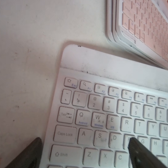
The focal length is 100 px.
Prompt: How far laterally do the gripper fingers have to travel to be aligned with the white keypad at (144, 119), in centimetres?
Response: 7.4 to the right

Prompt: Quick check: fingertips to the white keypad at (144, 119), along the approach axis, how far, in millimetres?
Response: 34

